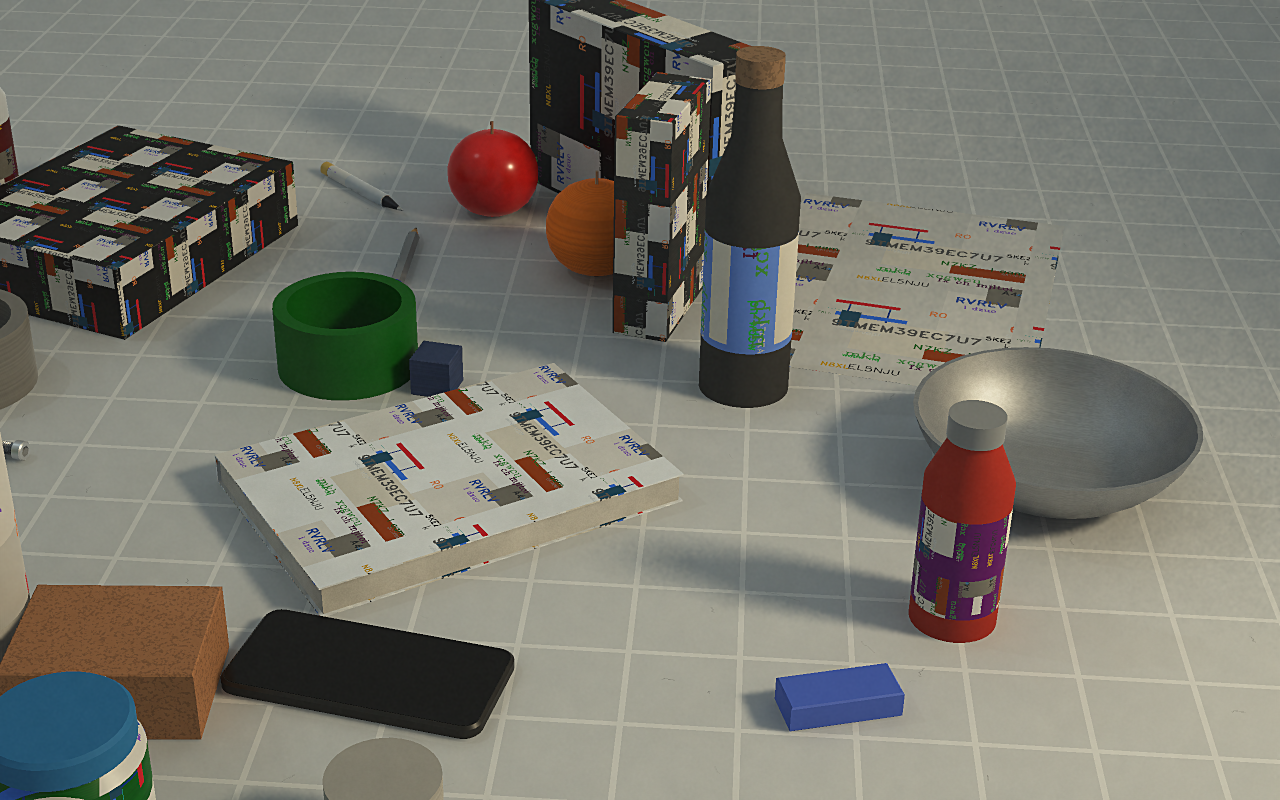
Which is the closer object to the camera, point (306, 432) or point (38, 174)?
point (306, 432)

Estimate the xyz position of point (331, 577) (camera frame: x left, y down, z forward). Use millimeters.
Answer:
(167, 96, 990)

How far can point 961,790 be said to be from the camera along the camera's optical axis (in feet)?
2.890

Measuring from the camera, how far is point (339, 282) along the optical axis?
124.6cm

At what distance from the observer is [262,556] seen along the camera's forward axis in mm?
1040

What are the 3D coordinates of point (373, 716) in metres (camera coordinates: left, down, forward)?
(0.133, 0.158, 0.912)

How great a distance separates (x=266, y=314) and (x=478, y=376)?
17.9 centimetres

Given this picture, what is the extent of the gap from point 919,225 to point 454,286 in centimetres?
38.0

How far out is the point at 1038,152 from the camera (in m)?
1.594

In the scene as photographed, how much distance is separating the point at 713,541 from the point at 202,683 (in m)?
0.310

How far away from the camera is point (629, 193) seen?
122.8 centimetres

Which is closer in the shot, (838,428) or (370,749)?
(370,749)

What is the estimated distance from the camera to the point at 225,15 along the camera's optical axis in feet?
6.162

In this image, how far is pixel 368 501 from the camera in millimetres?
1056

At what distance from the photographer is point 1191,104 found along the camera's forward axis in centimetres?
170.4

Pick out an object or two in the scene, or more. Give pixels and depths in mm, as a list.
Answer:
- bottle (963, 527): 946 mm

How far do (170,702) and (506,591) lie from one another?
8.00 inches

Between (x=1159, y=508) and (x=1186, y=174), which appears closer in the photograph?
(x=1159, y=508)
